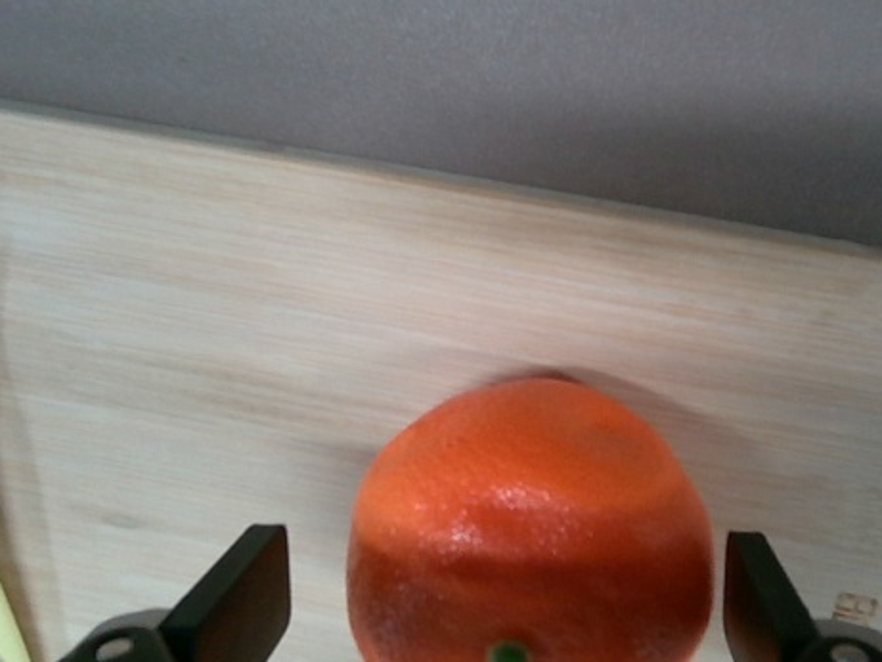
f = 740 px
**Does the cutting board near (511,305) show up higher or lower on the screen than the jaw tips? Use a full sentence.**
The cutting board near (511,305) is higher in the photo.

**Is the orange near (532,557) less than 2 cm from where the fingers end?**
No

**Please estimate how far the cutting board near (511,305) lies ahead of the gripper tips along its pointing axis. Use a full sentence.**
In the gripper's forward direction, the gap from the tips to the cutting board near (511,305) measures 1.3 cm.

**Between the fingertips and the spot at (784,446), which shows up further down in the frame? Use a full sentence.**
The fingertips are further down in the frame.

